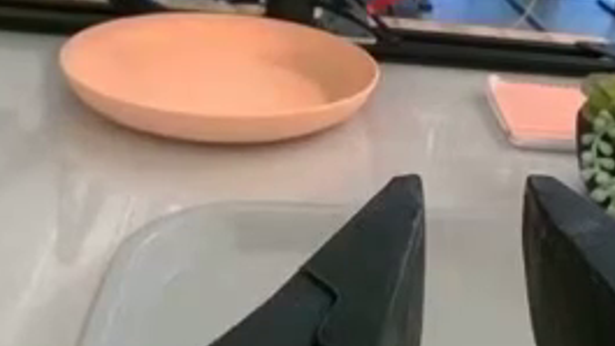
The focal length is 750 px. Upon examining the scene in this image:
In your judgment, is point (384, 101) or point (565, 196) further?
point (384, 101)

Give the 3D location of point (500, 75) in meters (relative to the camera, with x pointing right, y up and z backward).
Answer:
(0.194, 0.098, -0.738)

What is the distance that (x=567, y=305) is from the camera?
8.1 centimetres

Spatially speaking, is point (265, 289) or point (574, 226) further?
point (265, 289)

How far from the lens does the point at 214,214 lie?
0.431 m

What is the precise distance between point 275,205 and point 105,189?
10.8 centimetres

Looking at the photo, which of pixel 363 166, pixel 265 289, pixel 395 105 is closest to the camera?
pixel 265 289

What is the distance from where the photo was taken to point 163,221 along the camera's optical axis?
43.1 cm

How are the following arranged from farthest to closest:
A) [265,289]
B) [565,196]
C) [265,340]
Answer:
[265,289]
[565,196]
[265,340]

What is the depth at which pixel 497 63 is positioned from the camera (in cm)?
75.1

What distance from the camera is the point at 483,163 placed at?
0.547 meters

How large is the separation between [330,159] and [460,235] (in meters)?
0.124

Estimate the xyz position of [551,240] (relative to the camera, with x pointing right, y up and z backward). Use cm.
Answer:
(2.8, -0.8, -8.5)

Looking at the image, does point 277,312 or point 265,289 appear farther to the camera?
point 265,289

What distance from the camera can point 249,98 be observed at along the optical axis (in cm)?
62.3

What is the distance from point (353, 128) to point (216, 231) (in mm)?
196

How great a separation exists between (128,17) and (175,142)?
18.8 cm

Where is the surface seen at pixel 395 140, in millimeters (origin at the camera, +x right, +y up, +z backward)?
(68, 25, -572)

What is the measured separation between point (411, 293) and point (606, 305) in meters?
0.023

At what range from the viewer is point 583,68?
75.0 centimetres

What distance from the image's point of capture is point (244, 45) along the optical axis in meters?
0.694

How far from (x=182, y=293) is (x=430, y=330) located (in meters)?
0.123

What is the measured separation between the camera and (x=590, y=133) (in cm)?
47.6
